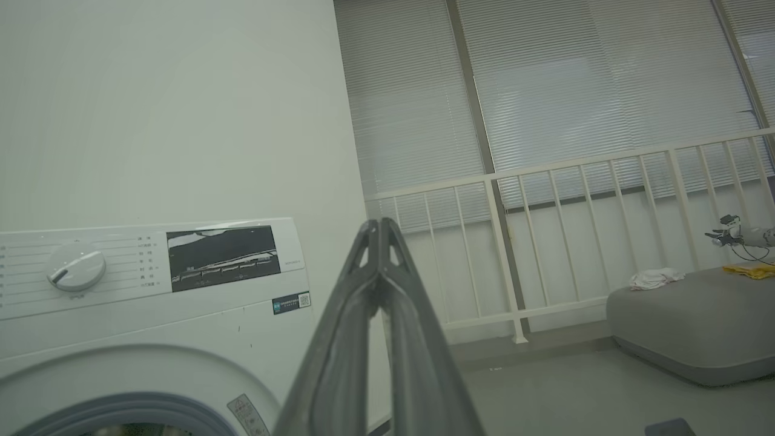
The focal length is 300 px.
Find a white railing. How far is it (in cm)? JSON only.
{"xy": [668, 149], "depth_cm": 150.8}
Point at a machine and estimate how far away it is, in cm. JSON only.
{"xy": [157, 323], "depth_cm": 37.4}
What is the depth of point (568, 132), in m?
1.650
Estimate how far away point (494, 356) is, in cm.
157.9
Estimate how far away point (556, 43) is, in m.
1.657
